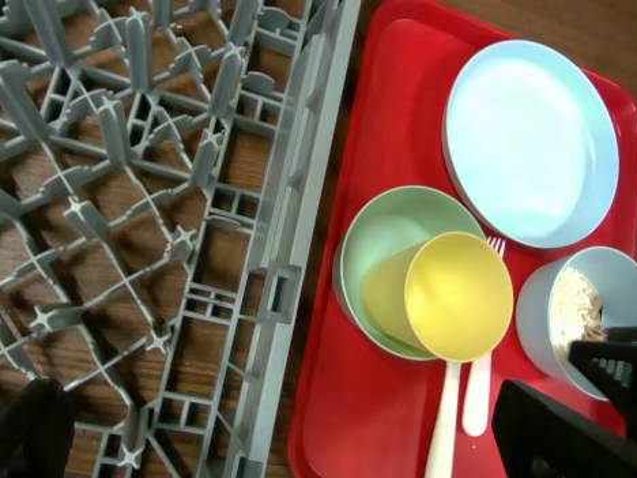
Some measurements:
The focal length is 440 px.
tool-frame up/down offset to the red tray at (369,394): Down by 17.4 cm.
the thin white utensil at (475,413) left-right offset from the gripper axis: Right by 15.1 cm.
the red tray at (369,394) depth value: 33.2 cm.
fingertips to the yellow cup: 25.1 cm.
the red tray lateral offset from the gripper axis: Right by 6.5 cm.
